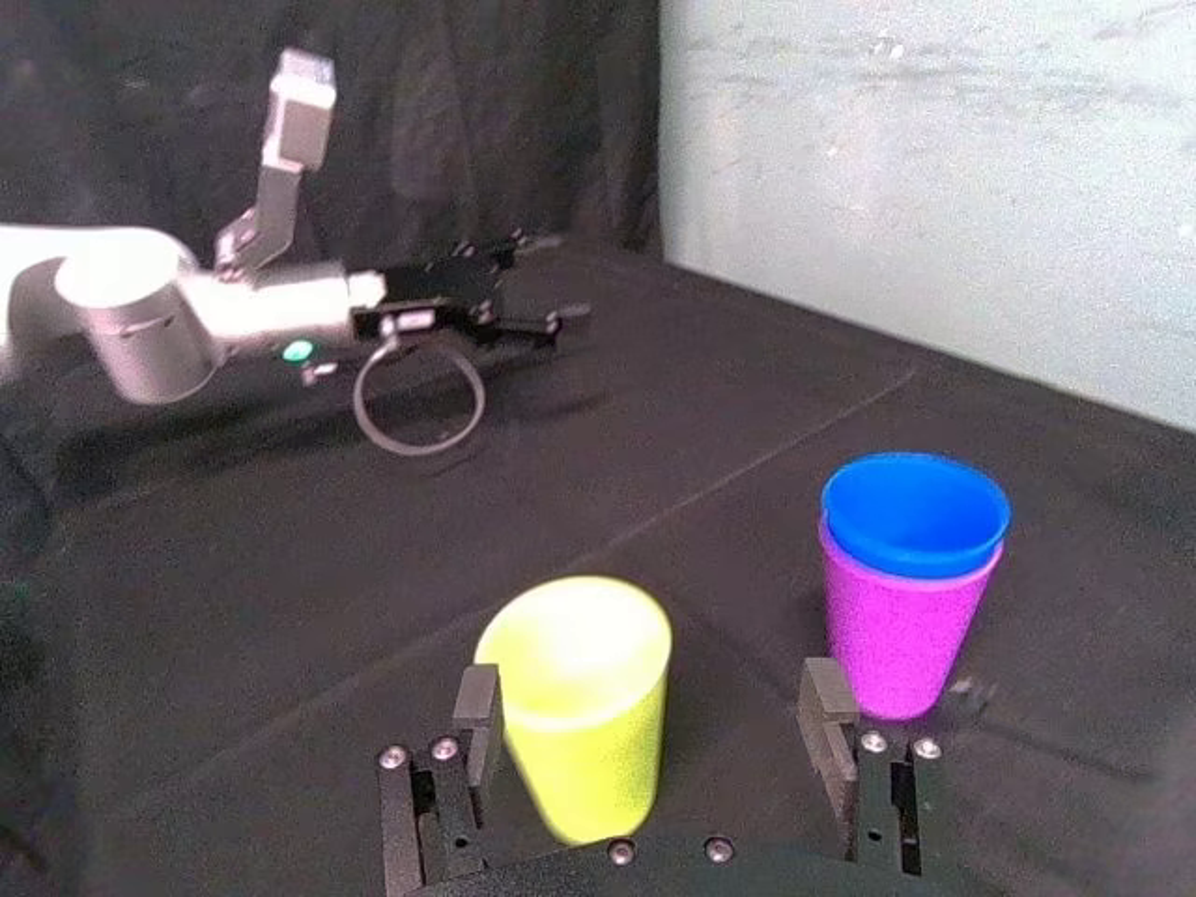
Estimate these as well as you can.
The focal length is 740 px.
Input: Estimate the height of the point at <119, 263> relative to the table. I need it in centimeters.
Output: 16.0
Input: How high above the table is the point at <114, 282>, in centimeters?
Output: 15.4
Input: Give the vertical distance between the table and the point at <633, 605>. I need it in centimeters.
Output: 8.0
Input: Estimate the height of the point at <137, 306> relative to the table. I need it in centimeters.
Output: 14.2
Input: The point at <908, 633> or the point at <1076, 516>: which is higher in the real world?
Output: point at <908, 633>
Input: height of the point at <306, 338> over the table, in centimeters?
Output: 10.1
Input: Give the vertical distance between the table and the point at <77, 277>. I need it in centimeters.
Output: 15.8
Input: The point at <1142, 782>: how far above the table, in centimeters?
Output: 0.0
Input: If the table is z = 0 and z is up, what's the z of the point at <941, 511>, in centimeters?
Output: 7.3
